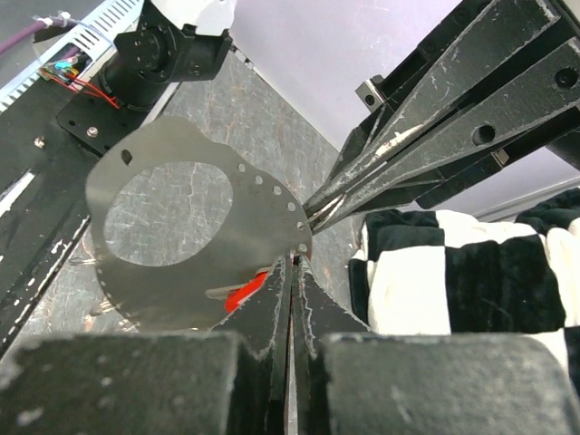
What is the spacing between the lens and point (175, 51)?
0.36m

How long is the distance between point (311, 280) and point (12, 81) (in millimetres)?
419

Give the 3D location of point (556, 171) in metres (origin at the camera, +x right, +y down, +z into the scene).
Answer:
(0.559, -0.096, 0.805)

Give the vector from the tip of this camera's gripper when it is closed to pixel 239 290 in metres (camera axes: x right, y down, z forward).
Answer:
(-0.022, 0.014, 0.020)

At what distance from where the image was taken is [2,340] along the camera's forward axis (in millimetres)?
312

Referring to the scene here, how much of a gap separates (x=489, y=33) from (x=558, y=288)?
1.637 ft

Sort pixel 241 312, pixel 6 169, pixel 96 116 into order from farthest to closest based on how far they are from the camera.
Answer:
pixel 96 116 > pixel 6 169 > pixel 241 312

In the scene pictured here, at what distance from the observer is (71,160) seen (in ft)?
1.30

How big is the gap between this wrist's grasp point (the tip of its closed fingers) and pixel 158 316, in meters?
0.07

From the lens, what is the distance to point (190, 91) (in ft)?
1.82

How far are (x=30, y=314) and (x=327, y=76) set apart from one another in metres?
0.62

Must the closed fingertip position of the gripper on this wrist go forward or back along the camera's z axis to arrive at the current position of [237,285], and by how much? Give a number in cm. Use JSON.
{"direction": "forward", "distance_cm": 2.1}

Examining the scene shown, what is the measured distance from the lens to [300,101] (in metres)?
0.80

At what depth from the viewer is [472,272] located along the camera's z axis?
0.57 m

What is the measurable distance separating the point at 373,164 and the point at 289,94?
672mm

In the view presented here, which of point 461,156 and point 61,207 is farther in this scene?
point 61,207

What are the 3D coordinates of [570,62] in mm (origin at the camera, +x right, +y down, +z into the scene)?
(100, -55, 137)

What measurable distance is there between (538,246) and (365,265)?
26.0cm

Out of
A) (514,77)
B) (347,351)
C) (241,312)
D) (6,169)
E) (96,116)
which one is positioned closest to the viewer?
(347,351)

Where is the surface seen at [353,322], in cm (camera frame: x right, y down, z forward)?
(1.4, 2.2, 8.4)

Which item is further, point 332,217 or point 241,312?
point 332,217

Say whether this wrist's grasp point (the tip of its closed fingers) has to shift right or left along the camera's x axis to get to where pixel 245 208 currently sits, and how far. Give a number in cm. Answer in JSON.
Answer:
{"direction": "left", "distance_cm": 2.0}

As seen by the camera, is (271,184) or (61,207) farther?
(61,207)

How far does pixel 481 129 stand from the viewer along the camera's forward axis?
6.17 inches

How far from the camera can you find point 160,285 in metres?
0.18

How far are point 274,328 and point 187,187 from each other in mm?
435

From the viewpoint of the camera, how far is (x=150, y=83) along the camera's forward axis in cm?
42.7
